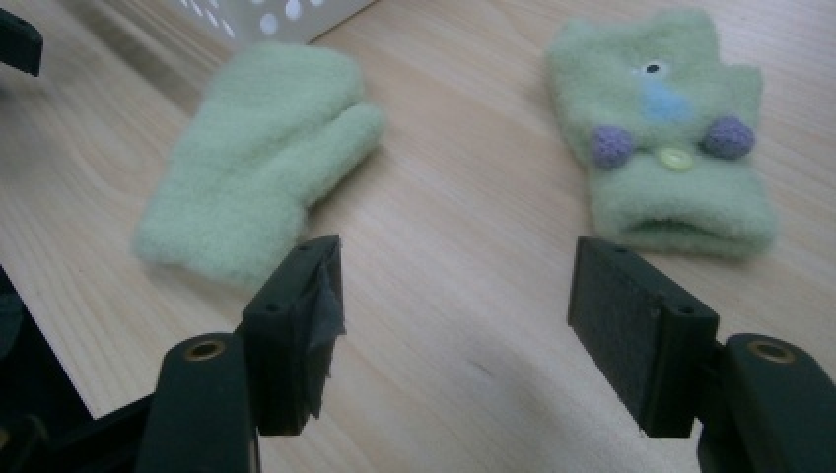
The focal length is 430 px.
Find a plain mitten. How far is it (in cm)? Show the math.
Position in the image: (261, 162)
Edges: (170, 263), (342, 54)
Size in the image = sqrt((342 - 170)**2 + (263 - 54)**2) = 271 px
Physical size ~ 10.9 cm
Depth = focal length * physical size / size in the image = 430 * 10.9 / 271 = 17.3 cm
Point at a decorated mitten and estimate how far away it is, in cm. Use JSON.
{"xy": [665, 133], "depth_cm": 15.6}
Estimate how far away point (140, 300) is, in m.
0.159
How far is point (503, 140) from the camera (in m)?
0.185
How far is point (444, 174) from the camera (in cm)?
17.8
